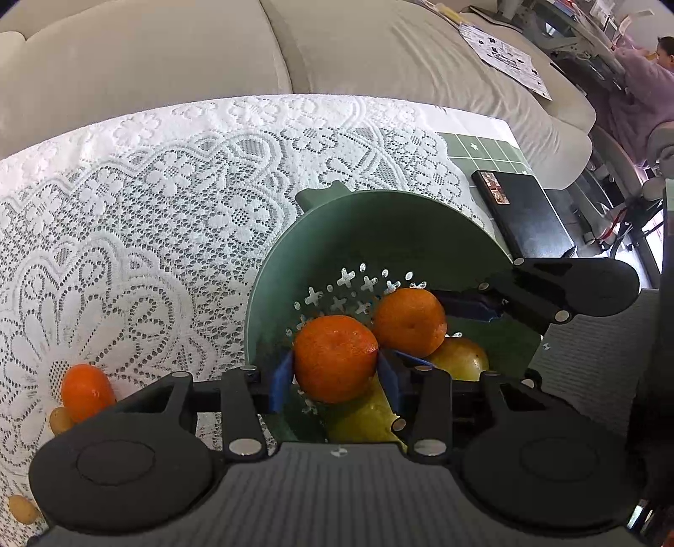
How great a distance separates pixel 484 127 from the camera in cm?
44.4

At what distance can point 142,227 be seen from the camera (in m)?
0.228

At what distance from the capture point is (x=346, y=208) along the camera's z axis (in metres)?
0.194

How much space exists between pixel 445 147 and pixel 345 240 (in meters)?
0.260

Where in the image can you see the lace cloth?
(169, 189)

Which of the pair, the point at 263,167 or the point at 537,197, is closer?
the point at 263,167

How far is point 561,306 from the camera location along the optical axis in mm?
130

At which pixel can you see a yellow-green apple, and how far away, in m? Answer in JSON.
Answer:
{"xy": [461, 358], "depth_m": 0.194}

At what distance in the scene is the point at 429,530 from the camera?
38mm

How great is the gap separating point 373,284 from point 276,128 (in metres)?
0.199

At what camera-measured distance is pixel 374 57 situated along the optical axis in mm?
440

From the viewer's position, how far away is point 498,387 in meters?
0.084

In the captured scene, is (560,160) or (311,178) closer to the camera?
(311,178)

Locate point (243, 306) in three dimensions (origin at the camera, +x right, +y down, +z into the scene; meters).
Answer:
(-0.071, 0.019, 0.227)

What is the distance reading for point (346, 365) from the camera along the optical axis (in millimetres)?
139

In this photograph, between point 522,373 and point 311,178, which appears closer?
point 522,373

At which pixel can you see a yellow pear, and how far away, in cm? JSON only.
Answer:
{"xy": [362, 417], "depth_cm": 16.1}

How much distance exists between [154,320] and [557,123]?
3.298 feet

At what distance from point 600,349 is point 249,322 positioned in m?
0.154

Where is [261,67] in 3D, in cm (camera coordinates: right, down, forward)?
(-11.3, -31.6, 37.7)

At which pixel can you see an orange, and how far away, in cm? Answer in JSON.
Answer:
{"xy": [335, 358], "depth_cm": 14.0}

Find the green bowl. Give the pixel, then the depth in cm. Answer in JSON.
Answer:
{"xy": [379, 227], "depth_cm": 22.2}
